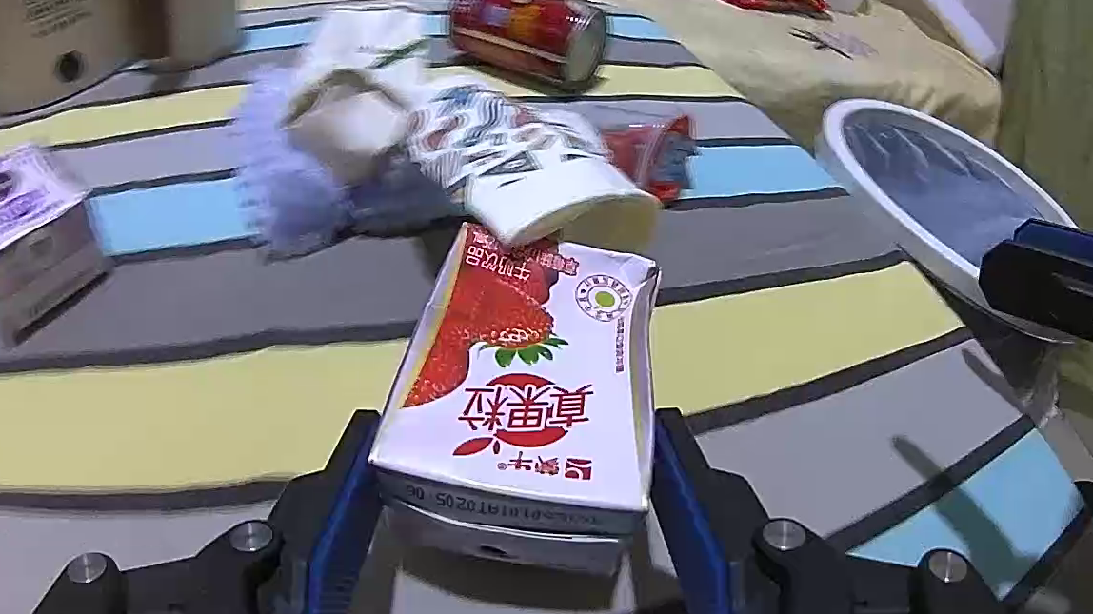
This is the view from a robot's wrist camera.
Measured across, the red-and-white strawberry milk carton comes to 0.049 m.
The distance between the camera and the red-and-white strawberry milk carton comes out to 0.106 m.
